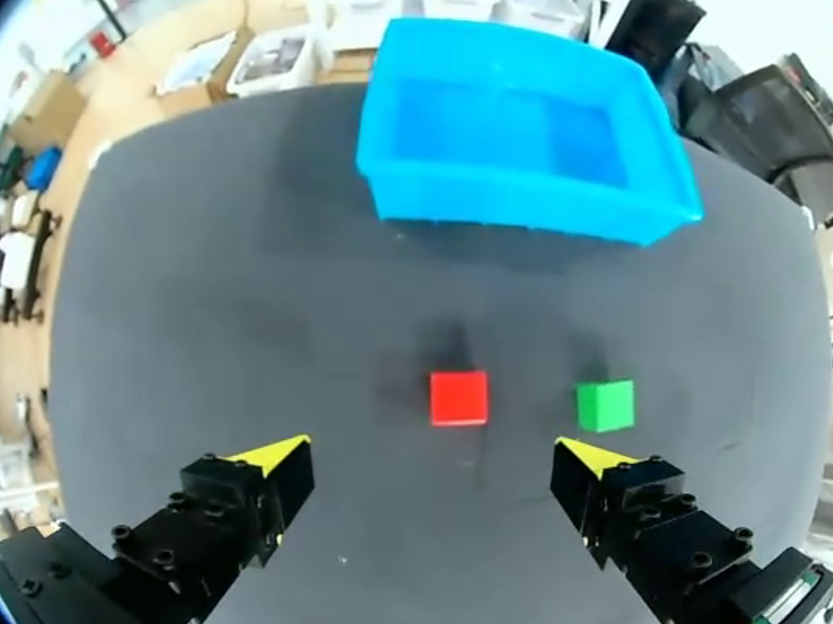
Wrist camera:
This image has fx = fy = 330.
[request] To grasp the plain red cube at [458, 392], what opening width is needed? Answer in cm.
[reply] 3.1 centimetres
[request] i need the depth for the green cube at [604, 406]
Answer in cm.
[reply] 18.3 centimetres
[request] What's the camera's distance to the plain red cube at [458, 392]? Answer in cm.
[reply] 17.9 centimetres
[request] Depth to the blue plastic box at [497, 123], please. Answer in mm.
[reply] 242 millimetres
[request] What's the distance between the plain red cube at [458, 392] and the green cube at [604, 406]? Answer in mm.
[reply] 95 millimetres
